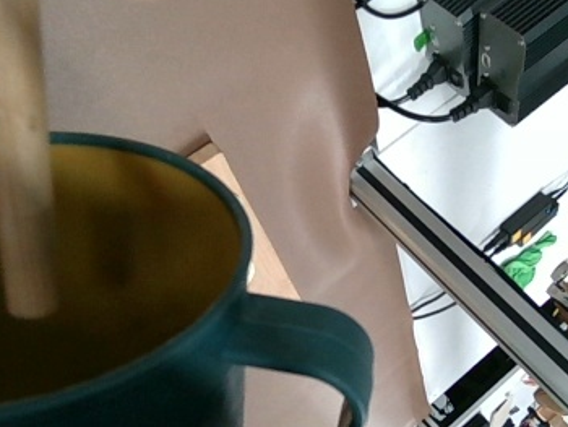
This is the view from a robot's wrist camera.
please estimate depth for the point at (163, 231)
(Unit: millimetres)

162 mm.

please estimate depth for the point at (486, 270)
(Unit: millimetres)

584 mm.

please estimate depth for the rack seen at (18, 151)
(Unit: millimetres)

120 mm.

please estimate depth for the cup seen at (34, 346)
(Unit: millimetres)

172 mm.

